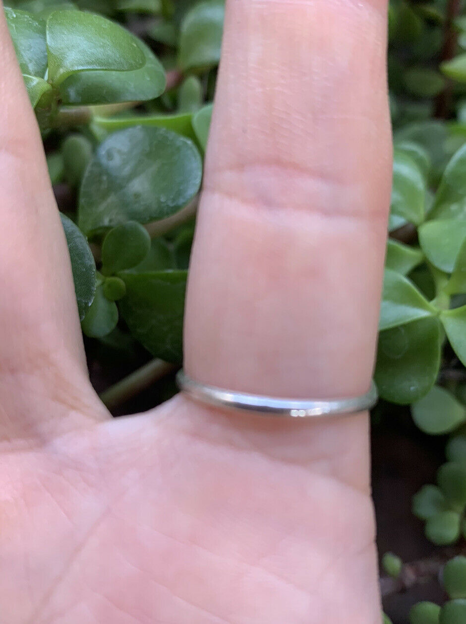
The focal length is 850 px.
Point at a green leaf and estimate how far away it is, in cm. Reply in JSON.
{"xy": [138, 178], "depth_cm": 10.2}
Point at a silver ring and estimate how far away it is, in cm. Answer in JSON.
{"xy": [275, 402], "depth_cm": 9.1}
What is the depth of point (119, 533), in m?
0.092
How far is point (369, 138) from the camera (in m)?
0.092
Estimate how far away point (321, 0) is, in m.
0.090
